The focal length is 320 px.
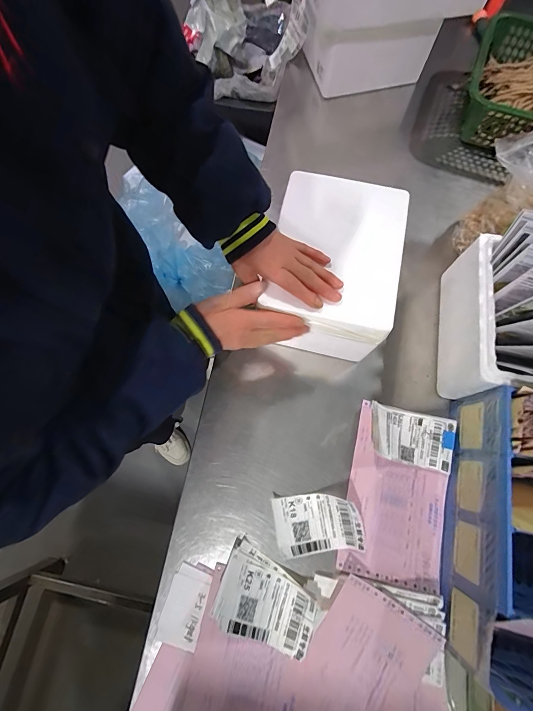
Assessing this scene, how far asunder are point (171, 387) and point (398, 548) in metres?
0.38

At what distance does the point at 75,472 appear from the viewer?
32.6 cm

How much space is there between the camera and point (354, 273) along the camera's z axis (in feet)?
1.37

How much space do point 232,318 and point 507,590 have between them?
1.323 feet

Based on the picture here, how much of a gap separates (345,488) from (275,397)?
0.550 ft

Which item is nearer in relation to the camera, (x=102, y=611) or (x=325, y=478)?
(x=325, y=478)

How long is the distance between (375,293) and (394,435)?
0.723ft

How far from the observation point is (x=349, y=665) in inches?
15.92

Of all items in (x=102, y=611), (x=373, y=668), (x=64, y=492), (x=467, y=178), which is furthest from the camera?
(x=102, y=611)

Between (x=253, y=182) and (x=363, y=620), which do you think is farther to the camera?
(x=363, y=620)

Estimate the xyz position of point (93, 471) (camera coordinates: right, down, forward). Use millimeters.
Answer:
(-180, 120, 335)

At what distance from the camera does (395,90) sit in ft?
2.35

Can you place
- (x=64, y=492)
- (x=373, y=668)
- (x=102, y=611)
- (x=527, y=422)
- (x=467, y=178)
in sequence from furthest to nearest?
1. (x=102, y=611)
2. (x=467, y=178)
3. (x=373, y=668)
4. (x=527, y=422)
5. (x=64, y=492)

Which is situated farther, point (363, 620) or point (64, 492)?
point (363, 620)

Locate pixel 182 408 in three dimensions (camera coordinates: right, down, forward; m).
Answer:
(-0.319, 0.202, 1.224)

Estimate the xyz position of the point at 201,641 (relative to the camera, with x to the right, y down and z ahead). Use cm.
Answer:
(-8.3, 36.9, 41.5)

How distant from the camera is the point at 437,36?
60.9cm

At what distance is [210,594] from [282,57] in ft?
3.51

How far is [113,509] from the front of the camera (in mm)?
1143

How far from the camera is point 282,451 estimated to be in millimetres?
493

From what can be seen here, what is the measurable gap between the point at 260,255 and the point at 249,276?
0.04 meters

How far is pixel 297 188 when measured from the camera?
1.504 ft

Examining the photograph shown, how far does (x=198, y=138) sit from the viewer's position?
12.78 inches
